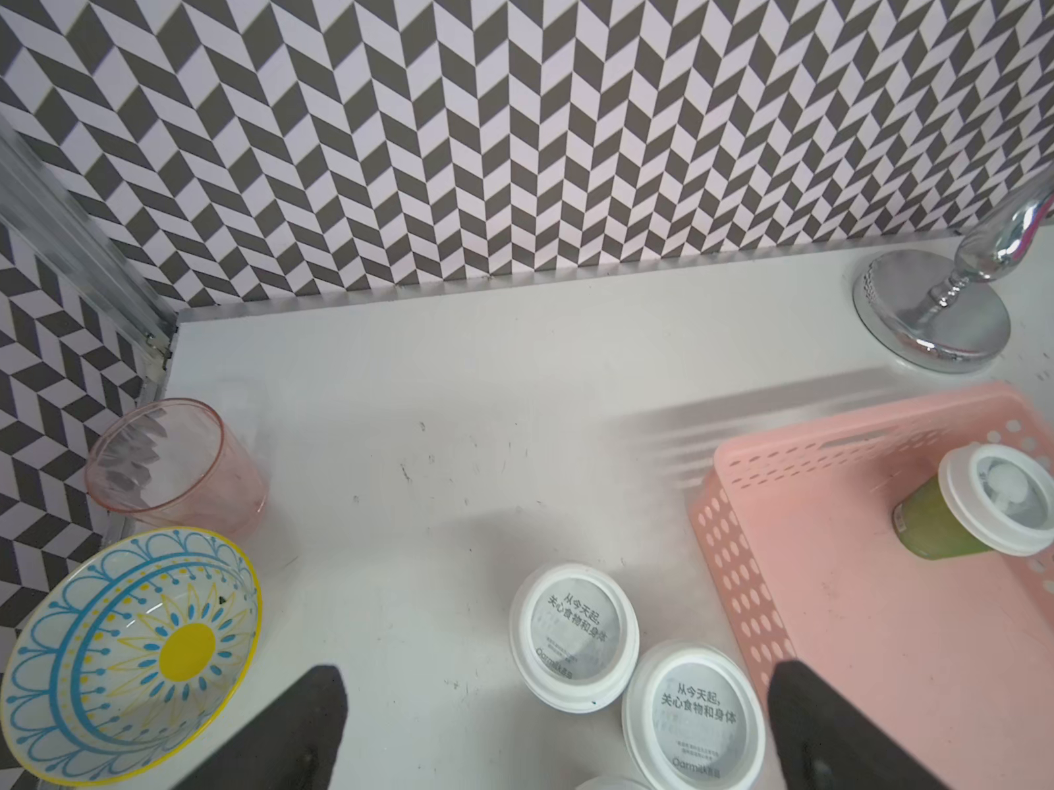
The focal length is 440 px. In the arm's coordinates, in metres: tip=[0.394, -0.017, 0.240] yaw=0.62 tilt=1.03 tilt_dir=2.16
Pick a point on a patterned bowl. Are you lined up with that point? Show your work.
Patterned bowl: at (132, 656)
Where the gripper would land if lowered vertically: (508, 696)
Offset right in the picture ≈ -0.232 m
Offset up in the picture ≈ 0.019 m
Picture right, in the arm's axes = (cos(yaw), sin(yaw)) = (cos(0.62), sin(0.62)) = (0.814, 0.581)
Picture up, in the arm's axes = (-sin(yaw), cos(yaw)) = (-0.581, 0.814)
Move = offset right × picture right + offset up × picture up = -0.232 × (0.814, 0.581) + 0.019 × (-0.581, 0.814) = (-0.200, -0.119) m
Goal = tip + move = (0.394, -0.017) + (-0.200, -0.119) = (0.194, -0.136) m
Length of the move = √((-0.200)² + (-0.119)²) = 0.233 m
Lined up (within 0.02 m)? 0.233 ≥ 0.02, so no
